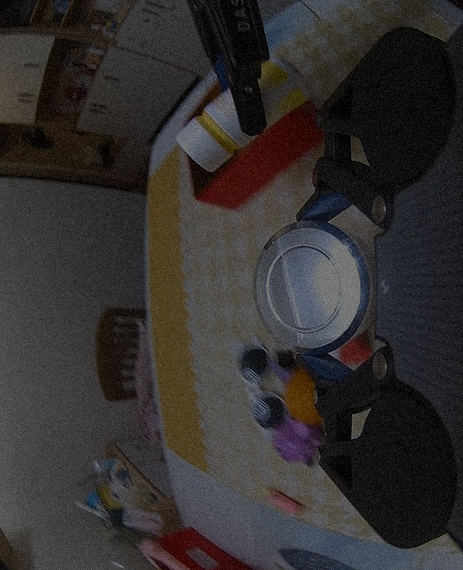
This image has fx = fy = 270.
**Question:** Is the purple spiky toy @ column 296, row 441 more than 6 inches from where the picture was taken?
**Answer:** yes

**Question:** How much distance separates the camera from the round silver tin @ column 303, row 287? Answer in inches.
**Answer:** 5.5 inches

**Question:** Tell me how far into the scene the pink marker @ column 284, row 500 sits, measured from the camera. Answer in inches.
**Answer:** 10.4 inches

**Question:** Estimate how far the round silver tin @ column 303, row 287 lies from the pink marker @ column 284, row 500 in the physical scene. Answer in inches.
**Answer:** 12.2 inches

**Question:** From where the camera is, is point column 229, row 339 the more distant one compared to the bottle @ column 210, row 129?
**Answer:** yes

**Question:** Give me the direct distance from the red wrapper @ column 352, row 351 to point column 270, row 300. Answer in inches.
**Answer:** 4.7 inches

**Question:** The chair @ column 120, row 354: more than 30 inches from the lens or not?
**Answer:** yes

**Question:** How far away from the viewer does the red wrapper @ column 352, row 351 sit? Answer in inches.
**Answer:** 8.7 inches

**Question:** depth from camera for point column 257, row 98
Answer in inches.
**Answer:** 5.5 inches

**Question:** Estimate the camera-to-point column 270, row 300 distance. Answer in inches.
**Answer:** 6.0 inches

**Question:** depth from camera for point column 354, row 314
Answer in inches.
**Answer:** 4.8 inches

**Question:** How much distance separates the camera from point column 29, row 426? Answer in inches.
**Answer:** 30.2 inches

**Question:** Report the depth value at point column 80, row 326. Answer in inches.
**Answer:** 41.4 inches

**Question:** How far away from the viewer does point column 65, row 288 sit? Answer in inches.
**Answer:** 41.0 inches

